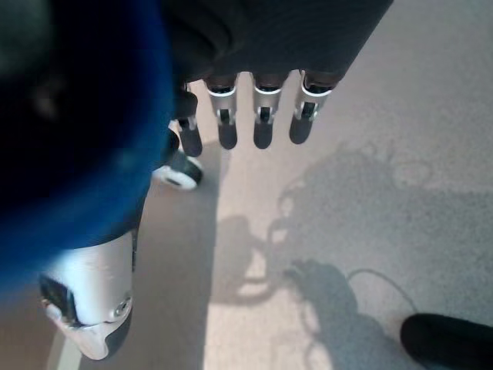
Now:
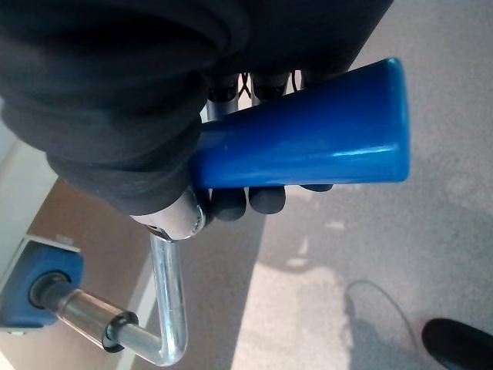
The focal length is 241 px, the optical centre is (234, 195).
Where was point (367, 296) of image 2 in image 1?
[335, 305]
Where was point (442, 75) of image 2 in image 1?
[361, 62]
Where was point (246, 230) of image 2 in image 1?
[196, 256]
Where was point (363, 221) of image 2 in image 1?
[315, 221]
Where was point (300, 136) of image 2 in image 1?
moved
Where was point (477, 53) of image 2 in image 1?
[390, 35]
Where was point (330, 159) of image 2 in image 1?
moved
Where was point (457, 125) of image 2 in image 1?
[384, 106]
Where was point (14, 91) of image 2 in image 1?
out of view
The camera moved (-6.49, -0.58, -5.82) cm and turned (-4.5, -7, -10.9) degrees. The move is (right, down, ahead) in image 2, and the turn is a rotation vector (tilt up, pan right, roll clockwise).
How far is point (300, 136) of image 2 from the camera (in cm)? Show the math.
Match in image 1: it moved, so can't triangulate
Depth by eye ≈ 8.0 cm
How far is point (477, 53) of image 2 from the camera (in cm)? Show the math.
Match in image 1: (390, 35)
Lens distortion: too large to triangulate
Depth by eye ≈ 53.1 cm
